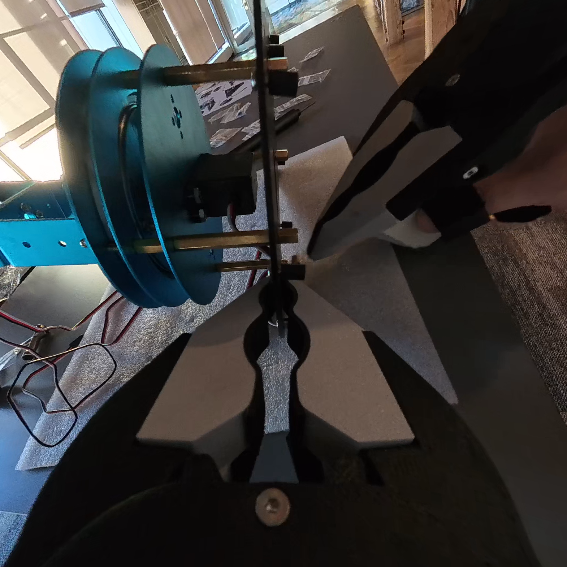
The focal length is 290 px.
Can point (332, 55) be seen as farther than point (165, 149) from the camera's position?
Yes

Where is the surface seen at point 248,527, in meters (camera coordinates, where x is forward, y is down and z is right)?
(0.045, 0.040, -0.006)

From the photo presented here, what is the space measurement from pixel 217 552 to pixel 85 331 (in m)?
0.302

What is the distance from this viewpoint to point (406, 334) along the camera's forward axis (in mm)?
155

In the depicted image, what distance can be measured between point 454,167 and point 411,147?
30 millimetres

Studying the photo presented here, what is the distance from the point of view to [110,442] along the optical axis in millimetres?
62

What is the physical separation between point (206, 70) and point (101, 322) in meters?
0.247

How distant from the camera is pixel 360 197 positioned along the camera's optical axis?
168mm

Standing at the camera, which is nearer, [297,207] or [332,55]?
[297,207]

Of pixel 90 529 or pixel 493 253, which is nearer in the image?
pixel 90 529

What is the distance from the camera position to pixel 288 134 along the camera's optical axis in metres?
0.427

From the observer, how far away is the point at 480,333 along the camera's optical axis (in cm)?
14.2

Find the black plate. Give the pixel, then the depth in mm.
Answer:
[267, 167], 95 mm

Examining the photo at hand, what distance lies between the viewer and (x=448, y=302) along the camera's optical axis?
159 millimetres

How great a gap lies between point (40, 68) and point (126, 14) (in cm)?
206.8

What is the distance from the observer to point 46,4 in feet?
13.435

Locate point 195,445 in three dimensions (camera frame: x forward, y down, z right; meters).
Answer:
(0.061, 0.036, -0.019)

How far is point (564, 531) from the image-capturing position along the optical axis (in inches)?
3.53
